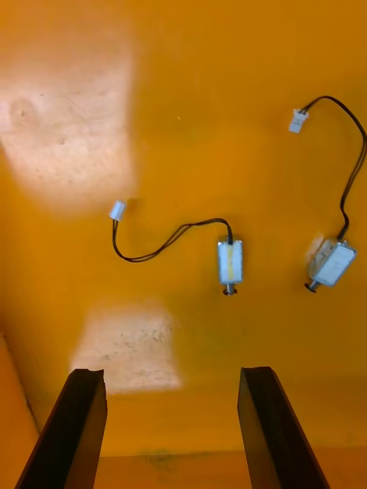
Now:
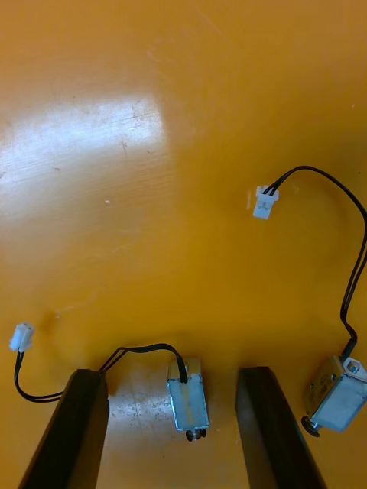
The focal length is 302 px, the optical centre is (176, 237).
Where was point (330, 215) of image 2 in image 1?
[340, 135]
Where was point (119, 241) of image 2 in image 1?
[189, 146]
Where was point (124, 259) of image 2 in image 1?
[191, 160]
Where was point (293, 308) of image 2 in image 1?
[307, 202]
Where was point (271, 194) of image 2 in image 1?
[303, 113]
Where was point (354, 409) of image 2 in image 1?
[342, 270]
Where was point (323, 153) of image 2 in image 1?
[340, 89]
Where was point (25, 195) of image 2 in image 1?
[122, 107]
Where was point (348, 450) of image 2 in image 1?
[333, 309]
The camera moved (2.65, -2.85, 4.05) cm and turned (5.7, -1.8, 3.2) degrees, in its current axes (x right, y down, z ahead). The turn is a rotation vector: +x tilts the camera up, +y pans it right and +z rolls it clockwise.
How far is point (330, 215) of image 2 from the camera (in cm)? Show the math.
Match in image 1: (340, 135)
Lens distortion: small
With the camera's turn undone = (340, 135) rotated by (-5.7, 1.8, -3.2) degrees = (342, 157)
Disparity in y = 157 - 215 = -58 px
Pixels from centre = 157 - 237 = -80 px
Depth = (focal length · move down - pixels from centre · move ahead) / disparity = (302 · (-2.85) - (-80) · 4.05) / (-58) = (-860.7 - (-324)) / (-58) = -536.7 / (-58) = 9.3 cm
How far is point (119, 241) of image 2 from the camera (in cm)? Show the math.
Match in image 1: (189, 146)
Lens distortion: small
With the camera's turn undone = (189, 146) rotated by (-5.7, 1.8, -3.2) degrees = (194, 177)
Disparity in x = 194 - 119 = 75 px
Pixels from centre = 194 - 176 = 18 px
Depth = (focal length · move right - pixels from centre · move ahead) / disparity = (302 · 2.65 - 18 · 4.05) / 75 = (800.3 - 72.9) / 75 = 727.4 / 75 = 9.7 cm
